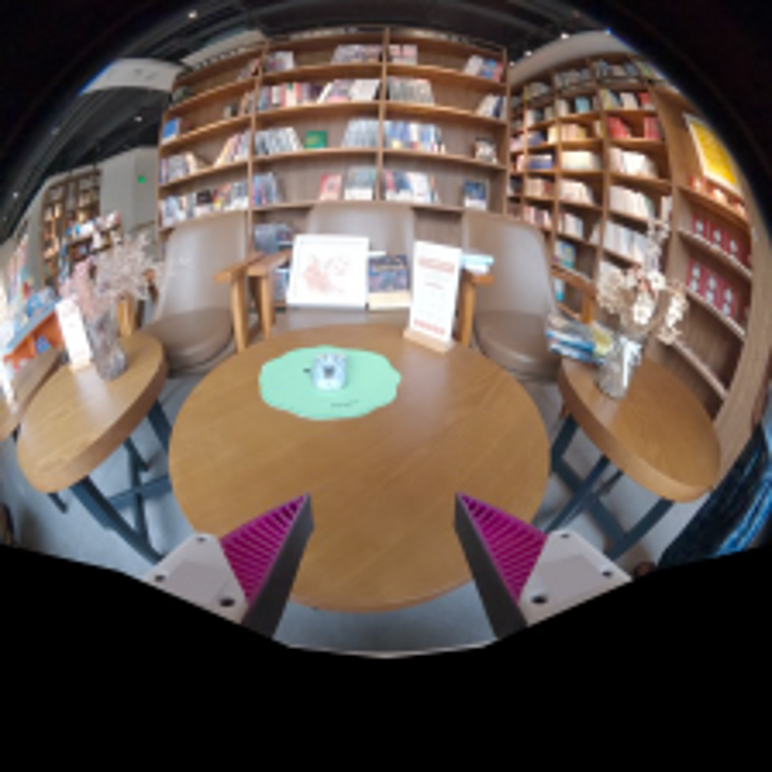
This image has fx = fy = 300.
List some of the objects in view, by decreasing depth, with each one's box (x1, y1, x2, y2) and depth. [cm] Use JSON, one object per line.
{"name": "book", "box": [317, 172, 341, 200], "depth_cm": 182.4}
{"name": "book", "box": [462, 179, 489, 210], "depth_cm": 180.4}
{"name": "book", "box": [345, 165, 376, 200], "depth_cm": 168.6}
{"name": "book", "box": [472, 138, 496, 162], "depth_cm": 153.9}
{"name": "book", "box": [303, 131, 327, 148], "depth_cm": 153.3}
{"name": "brown leather chair", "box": [276, 200, 414, 331], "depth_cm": 111.9}
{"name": "book", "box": [369, 252, 410, 310], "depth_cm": 108.7}
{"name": "framed picture", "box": [286, 234, 369, 307], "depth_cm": 107.5}
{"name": "brown leather chair", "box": [462, 210, 558, 379], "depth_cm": 107.5}
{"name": "brown leather chair", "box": [145, 210, 248, 376], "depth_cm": 103.7}
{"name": "white sign stand", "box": [403, 241, 462, 352], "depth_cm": 56.1}
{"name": "green placemat", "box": [258, 345, 400, 420], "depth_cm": 50.2}
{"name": "glass vase", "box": [596, 331, 644, 400], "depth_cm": 49.0}
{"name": "round wooden side table", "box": [169, 324, 548, 613], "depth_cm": 34.6}

